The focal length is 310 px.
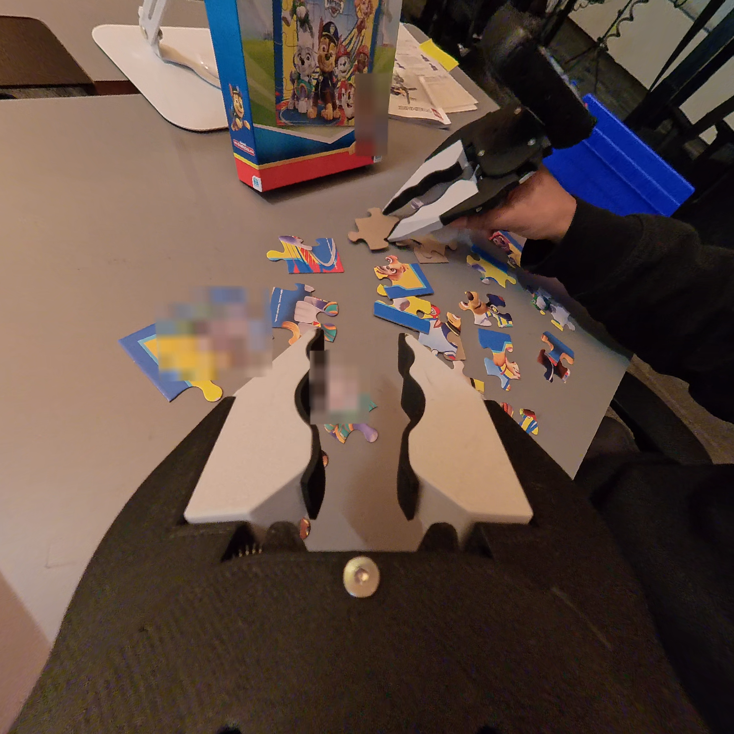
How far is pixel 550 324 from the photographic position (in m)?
0.40

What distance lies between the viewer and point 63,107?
0.908ft

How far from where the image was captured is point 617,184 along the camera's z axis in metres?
0.42

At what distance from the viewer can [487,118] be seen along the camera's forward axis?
0.29m

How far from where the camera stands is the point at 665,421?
19.01 inches

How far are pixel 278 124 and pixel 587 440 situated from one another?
439 millimetres

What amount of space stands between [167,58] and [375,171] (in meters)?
0.25

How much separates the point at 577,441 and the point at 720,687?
181 millimetres

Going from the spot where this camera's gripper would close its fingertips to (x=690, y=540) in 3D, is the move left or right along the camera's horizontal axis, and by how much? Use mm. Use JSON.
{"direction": "right", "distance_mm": 277}

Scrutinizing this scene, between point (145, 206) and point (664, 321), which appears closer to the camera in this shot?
point (145, 206)

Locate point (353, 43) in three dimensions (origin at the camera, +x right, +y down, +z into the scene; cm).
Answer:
(-1.2, -29.6, 28.1)

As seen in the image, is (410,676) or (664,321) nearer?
(410,676)

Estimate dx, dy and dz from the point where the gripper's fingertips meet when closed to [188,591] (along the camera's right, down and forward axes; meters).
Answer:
(-0.028, 0.050, -0.104)

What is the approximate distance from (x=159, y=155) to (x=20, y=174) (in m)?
0.10

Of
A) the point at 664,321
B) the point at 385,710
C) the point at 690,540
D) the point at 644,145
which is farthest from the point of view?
the point at 644,145

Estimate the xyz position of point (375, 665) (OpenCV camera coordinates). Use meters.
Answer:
(0.001, 0.040, 0.041)

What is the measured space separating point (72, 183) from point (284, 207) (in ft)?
0.56

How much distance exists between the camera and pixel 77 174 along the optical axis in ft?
0.83

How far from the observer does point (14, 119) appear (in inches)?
10.05

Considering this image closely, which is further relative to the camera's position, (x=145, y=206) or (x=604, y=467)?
(x=604, y=467)

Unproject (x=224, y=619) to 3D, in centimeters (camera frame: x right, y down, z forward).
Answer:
(-2.1, 3.7, 4.5)

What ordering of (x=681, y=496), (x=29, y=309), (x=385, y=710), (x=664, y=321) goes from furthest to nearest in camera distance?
(x=664, y=321) > (x=681, y=496) > (x=29, y=309) > (x=385, y=710)

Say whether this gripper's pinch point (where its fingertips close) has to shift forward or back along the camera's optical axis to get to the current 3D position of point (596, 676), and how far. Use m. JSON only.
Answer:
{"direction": "back", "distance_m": 0.112}

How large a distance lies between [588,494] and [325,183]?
456mm

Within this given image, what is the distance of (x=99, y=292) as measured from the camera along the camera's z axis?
0.22 meters

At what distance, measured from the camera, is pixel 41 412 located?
184mm

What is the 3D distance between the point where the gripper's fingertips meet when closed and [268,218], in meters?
0.23
